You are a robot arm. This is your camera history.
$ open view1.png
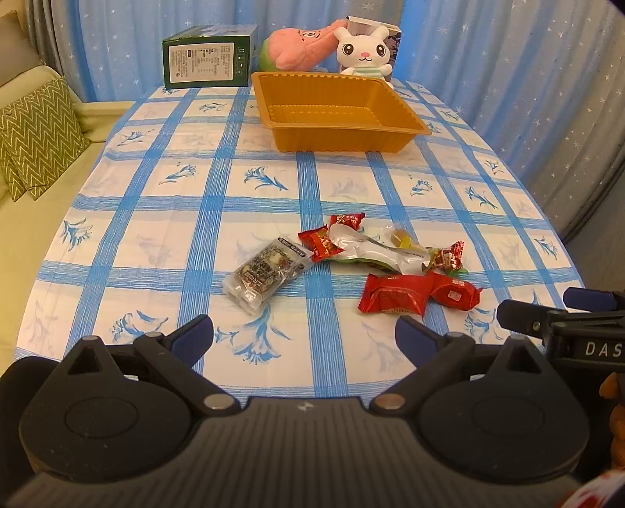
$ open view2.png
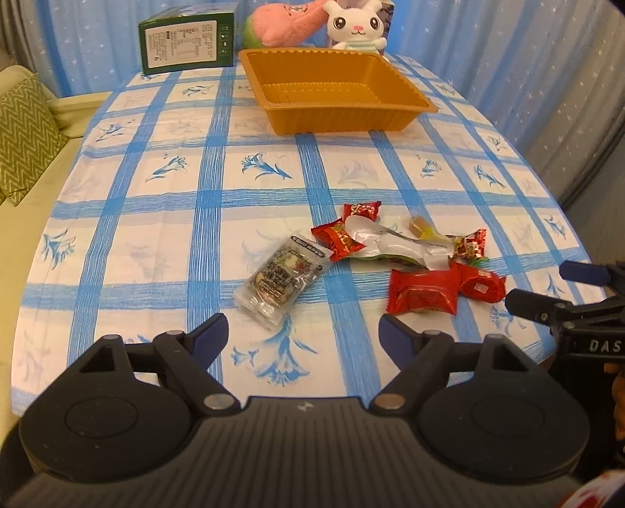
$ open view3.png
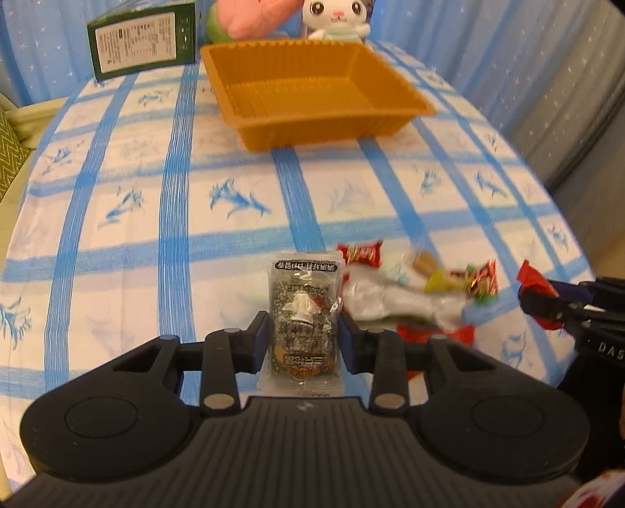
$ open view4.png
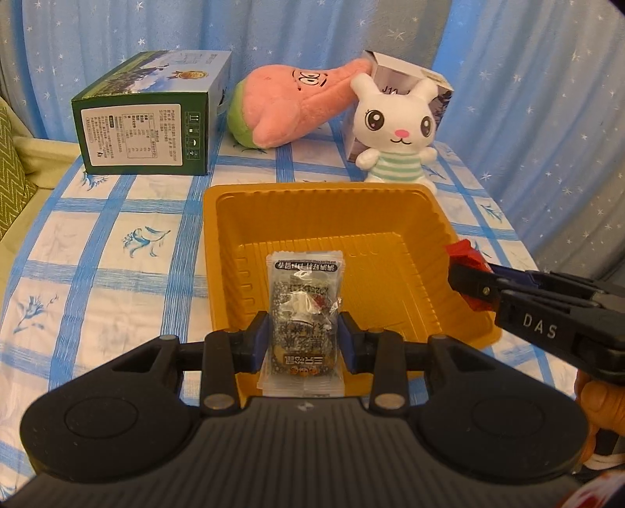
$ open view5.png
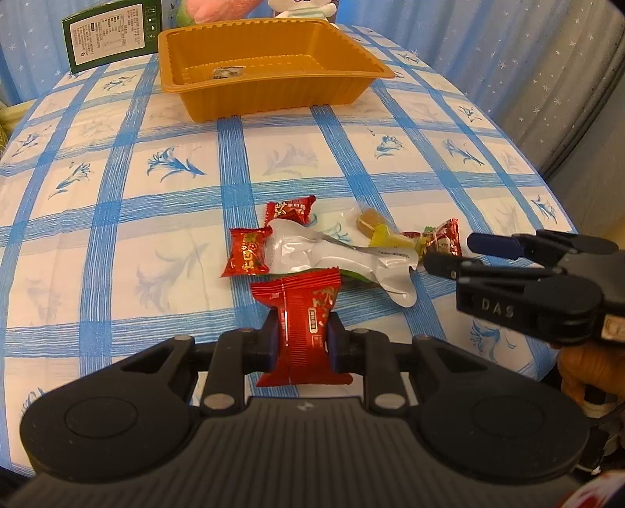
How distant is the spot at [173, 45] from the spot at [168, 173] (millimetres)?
That's roughly 243 millimeters.
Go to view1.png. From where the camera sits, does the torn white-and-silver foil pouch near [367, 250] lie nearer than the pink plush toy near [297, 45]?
Yes.
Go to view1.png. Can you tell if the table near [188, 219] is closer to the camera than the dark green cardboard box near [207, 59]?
Yes.
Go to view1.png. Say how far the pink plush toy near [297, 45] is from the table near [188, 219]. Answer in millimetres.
The distance is about 530 millimeters.
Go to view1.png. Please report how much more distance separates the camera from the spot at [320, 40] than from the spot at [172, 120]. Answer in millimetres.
The spot at [320, 40] sits 124 millimeters further back.
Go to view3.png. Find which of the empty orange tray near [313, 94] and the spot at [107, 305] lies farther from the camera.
The empty orange tray near [313, 94] is farther.
